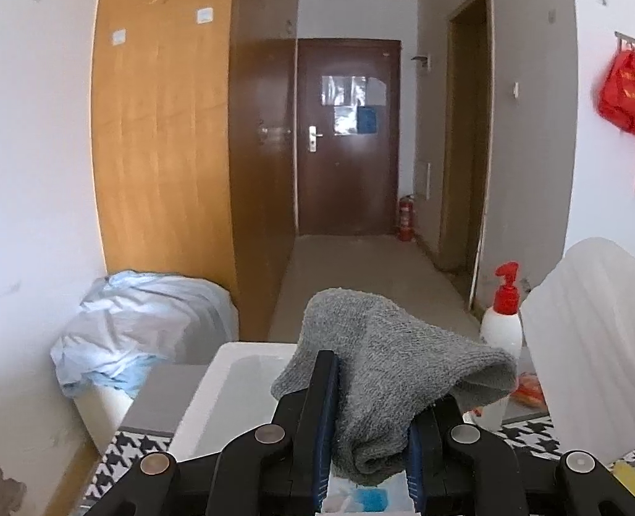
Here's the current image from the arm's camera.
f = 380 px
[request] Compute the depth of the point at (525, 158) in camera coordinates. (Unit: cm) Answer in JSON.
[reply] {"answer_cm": 151.5}
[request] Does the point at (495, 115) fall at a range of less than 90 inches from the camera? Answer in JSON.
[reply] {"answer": true}
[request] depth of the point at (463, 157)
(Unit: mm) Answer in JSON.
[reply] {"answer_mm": 2584}
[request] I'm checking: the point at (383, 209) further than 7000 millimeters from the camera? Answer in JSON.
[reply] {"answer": false}
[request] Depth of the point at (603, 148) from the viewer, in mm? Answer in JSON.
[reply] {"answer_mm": 1107}
